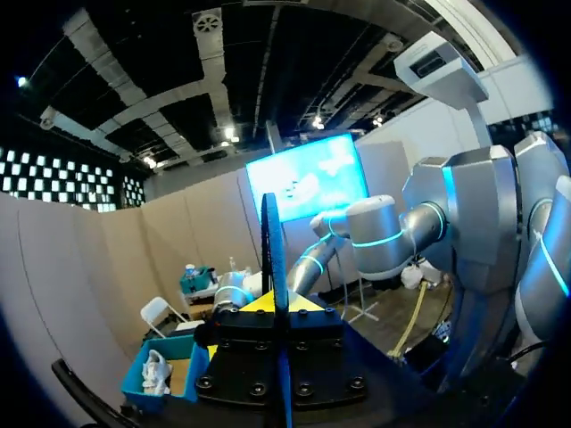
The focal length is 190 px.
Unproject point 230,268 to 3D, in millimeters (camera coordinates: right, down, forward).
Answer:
(-693, 657, 2328)

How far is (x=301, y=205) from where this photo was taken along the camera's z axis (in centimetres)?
171.3

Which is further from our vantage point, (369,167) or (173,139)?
(173,139)

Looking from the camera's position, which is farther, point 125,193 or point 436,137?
point 125,193

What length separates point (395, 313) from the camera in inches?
60.06

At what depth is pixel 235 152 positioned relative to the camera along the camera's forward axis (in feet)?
22.726

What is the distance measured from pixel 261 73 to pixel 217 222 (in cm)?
404.1

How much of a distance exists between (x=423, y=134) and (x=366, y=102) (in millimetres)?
4583

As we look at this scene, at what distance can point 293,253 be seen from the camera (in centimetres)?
223.4

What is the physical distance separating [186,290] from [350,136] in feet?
7.058

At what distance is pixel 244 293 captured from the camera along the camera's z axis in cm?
48.5

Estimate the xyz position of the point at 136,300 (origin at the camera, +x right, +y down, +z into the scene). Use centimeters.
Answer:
(-192.5, 107.6, 171.5)

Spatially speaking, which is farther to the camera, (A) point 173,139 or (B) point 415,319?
(A) point 173,139

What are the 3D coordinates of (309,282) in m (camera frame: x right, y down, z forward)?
(0.081, 0.204, 0.575)

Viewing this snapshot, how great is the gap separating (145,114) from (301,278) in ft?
18.881

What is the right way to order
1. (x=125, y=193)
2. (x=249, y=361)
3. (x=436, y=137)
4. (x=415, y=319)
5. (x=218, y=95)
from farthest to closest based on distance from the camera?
(x=125, y=193) > (x=218, y=95) > (x=436, y=137) > (x=415, y=319) > (x=249, y=361)

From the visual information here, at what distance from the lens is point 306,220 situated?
7.204 feet

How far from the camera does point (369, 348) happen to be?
0.523 metres

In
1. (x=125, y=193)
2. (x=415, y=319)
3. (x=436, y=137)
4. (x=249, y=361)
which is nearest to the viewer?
(x=249, y=361)

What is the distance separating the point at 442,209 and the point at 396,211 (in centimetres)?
20.8

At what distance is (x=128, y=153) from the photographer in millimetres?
4801

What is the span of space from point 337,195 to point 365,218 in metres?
1.297

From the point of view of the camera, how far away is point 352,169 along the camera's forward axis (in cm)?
151.0
